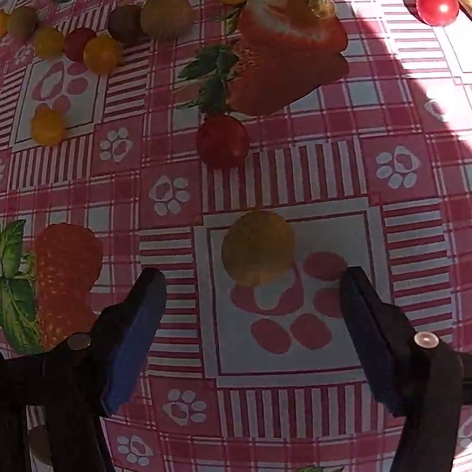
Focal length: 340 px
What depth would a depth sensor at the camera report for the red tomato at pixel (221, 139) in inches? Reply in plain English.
Close to 5.0 inches.
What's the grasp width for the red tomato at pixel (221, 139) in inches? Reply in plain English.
About 0.8 inches, judging by the image.
